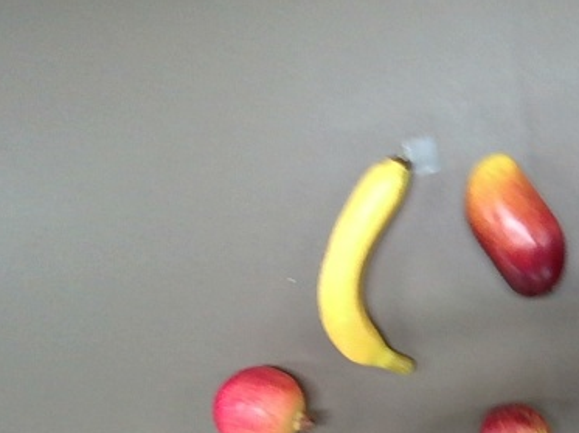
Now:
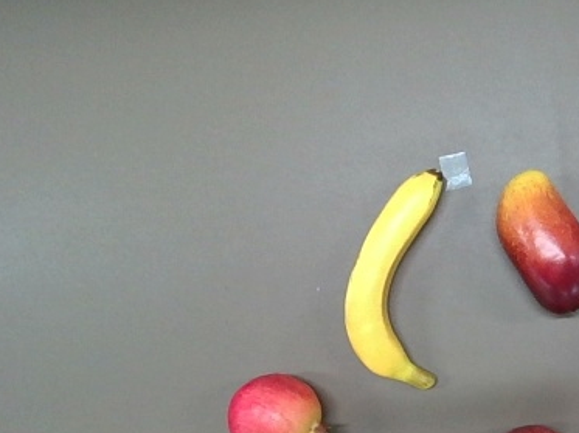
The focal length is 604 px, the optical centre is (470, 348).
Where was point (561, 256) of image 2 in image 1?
[530, 243]
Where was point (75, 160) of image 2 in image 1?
[29, 159]
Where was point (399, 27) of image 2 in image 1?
[355, 5]
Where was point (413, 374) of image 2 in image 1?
[392, 361]
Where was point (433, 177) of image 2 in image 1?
[400, 166]
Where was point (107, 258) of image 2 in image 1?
[76, 258]
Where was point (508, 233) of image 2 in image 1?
[477, 221]
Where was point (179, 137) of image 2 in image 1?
[135, 131]
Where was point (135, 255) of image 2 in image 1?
[104, 254]
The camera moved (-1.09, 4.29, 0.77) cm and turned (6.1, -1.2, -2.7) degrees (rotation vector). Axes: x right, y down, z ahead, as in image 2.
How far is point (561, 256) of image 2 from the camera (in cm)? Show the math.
In image 1: (530, 243)
Lens distortion: small
Corrected for the turn = (530, 243) rotated by (-6.1, 1.2, 2.7) degrees = (545, 311)
Parallax in y = 311 - 256 = 55 px
Pixels from centre = 311 - 348 = -37 px
Depth = (focal length · move down - pixels from centre · move ahead) / parallax = (604 · 4.29 - (-37) · 0.77) / 55 = (2591.16 - (-28.49)) / 55 = 2619.65 / 55 = 47.6 cm
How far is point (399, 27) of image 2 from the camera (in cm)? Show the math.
In image 1: (355, 5)
Lens distortion: small
Corrected for the turn = (355, 5) rotated by (-6.1, 1.2, 2.7) degrees = (388, 82)
Parallax in y = 82 - 27 = 55 px
Pixels from centre = 82 - 348 = -266 px
Depth = (focal length · move down - pixels from centre · move ahead) / parallax = (604 · 4.29 - (-266) · 0.77) / 55 = (2591.16 - (-204.82)) / 55 = 2795.98 / 55 = 50.8 cm
